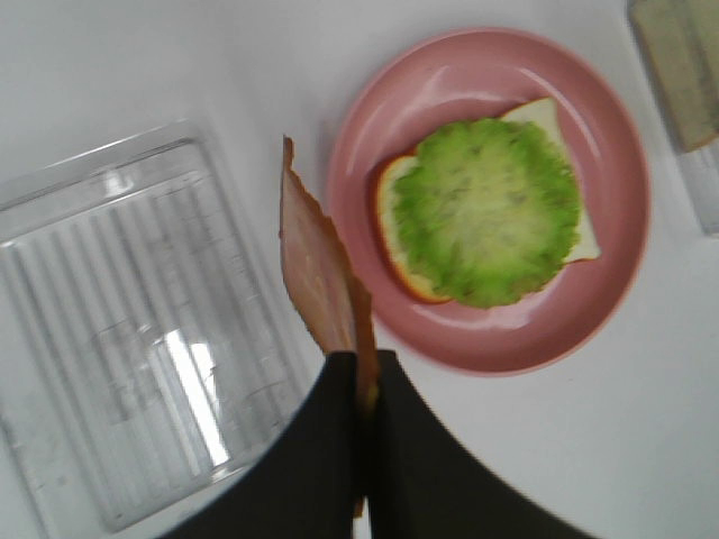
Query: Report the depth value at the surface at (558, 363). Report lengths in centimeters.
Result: That's 37.1 centimeters.
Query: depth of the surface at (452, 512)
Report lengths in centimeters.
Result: The camera is 6.4 centimeters from the surface at (452, 512).
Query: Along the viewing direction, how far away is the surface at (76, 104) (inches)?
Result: It's roughly 12.7 inches from the lens.
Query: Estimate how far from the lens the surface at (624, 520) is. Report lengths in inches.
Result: About 14.7 inches.
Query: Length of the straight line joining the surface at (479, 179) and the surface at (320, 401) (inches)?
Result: Straight line: 10.3 inches.
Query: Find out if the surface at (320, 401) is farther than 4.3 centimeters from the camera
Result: yes
